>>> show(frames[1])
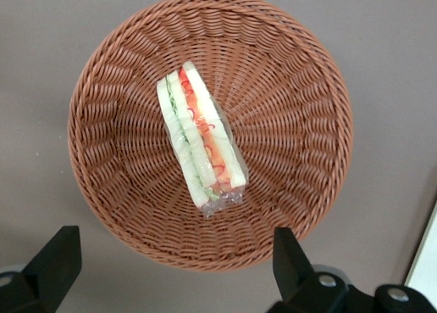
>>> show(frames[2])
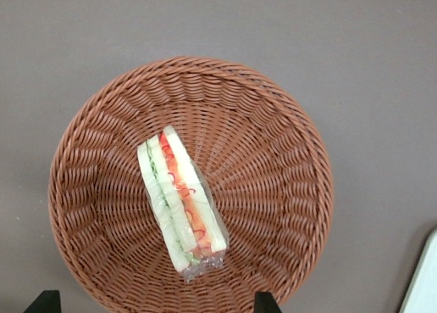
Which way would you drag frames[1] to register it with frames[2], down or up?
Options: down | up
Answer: down
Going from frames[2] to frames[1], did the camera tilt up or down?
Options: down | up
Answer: down
